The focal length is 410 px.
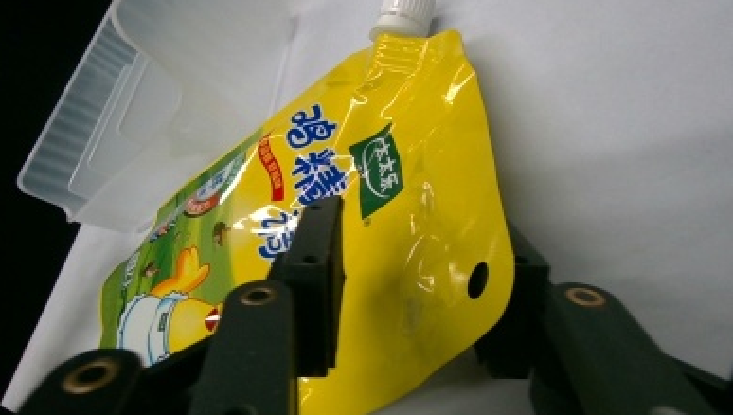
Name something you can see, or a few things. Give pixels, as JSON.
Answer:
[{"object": "pouch", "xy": [406, 224]}]

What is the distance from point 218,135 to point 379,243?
0.458 feet

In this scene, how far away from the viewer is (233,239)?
6.29 inches

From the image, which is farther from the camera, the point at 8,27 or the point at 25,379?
the point at 8,27

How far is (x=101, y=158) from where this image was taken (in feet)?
0.86

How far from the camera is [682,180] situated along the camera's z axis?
0.279 feet

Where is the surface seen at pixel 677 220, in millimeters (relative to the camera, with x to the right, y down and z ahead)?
(63, 3, 83)

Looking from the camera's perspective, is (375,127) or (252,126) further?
(252,126)

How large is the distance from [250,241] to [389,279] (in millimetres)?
69

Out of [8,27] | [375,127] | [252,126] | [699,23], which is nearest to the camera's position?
[699,23]

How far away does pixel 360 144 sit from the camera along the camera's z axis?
0.14 m

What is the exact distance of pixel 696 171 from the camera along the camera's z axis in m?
0.08

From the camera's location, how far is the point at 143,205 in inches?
11.40

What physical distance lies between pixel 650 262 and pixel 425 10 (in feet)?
0.38

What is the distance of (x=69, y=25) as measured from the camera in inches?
43.76

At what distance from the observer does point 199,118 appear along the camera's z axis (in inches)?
8.09

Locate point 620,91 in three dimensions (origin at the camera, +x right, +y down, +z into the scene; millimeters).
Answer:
(62, -28, 101)

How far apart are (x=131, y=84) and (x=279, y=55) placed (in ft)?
0.36
